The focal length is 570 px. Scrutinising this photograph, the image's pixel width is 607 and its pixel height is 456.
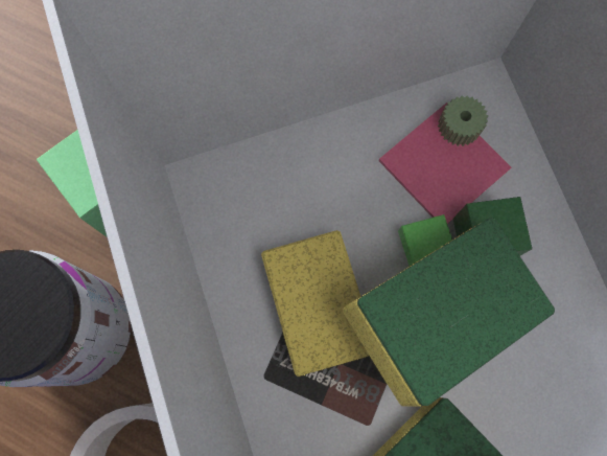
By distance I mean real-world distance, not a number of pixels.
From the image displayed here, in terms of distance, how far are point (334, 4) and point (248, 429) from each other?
0.954 ft

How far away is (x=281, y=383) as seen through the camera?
418mm

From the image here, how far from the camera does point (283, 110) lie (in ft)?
1.455

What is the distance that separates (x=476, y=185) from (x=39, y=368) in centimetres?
33.6

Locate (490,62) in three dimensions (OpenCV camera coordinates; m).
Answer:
(0.155, -0.137, 0.487)

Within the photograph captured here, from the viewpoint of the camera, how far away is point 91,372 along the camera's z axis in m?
0.386

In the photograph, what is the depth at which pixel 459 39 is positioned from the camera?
432 mm

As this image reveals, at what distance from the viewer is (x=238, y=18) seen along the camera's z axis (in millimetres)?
321

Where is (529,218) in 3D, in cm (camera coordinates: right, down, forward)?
(17.6, -0.7, 45.2)

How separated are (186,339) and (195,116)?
17.6cm

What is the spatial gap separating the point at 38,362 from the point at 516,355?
1.074ft

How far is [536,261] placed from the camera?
0.443m

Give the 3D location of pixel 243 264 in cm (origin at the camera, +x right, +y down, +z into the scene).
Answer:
(-4.6, 2.8, 44.2)

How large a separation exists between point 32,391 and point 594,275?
43.4 cm

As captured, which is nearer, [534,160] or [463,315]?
[463,315]

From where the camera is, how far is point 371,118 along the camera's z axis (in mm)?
473

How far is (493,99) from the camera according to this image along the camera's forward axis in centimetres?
47.8

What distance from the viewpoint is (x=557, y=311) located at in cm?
43.3

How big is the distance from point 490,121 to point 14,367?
38.8cm
